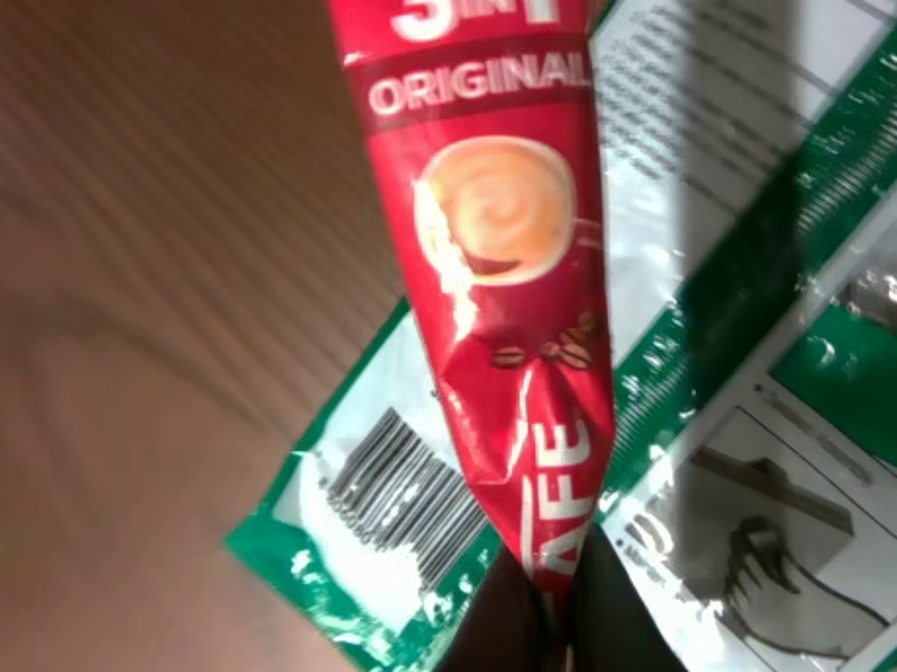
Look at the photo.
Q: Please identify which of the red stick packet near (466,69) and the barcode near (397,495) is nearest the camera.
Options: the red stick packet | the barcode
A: the red stick packet
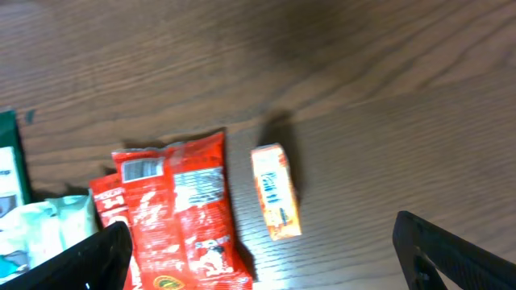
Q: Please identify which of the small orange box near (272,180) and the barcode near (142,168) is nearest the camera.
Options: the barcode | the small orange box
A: the small orange box
